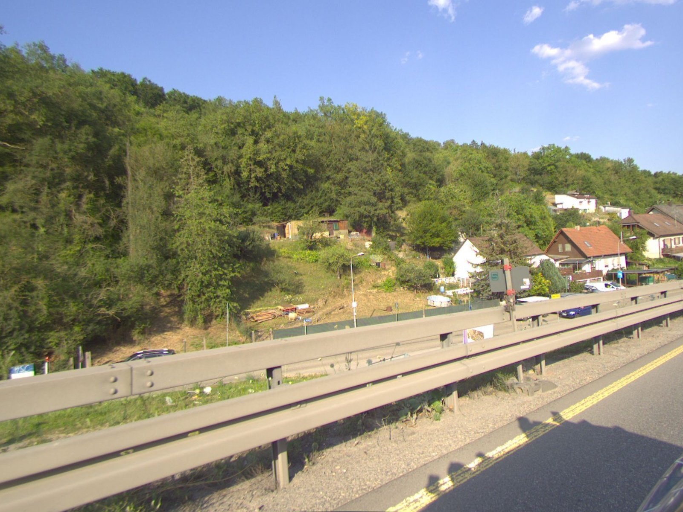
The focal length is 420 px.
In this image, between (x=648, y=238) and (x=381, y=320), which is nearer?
(x=381, y=320)

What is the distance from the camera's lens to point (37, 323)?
3244 centimetres

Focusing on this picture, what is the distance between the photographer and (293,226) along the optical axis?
6265 cm

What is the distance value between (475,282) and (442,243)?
47.7 ft

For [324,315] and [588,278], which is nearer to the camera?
[324,315]

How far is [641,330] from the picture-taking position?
26.5 ft

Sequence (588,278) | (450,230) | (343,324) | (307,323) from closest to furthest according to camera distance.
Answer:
(343,324)
(307,323)
(588,278)
(450,230)

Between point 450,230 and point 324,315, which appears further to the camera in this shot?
point 450,230

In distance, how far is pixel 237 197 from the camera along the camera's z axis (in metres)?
64.1

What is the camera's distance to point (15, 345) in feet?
89.5

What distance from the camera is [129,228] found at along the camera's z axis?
35227 mm

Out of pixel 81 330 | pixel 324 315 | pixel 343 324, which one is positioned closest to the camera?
pixel 81 330

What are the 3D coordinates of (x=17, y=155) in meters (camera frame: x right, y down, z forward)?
(-33.37, -10.04, 44.21)

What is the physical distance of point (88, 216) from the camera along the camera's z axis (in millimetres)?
42248

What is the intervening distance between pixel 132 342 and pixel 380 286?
2913 cm

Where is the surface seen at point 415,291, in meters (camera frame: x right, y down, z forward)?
(9.43, 4.32, 53.38)

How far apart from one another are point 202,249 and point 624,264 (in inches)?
2401

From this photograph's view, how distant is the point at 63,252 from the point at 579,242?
6673cm

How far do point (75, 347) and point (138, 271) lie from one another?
7180mm

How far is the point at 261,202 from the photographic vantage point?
7224 centimetres

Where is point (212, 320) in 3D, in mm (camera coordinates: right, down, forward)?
(-11568, 5592, 38460)

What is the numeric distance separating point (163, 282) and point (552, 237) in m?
64.6

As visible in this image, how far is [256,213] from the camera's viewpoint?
220ft
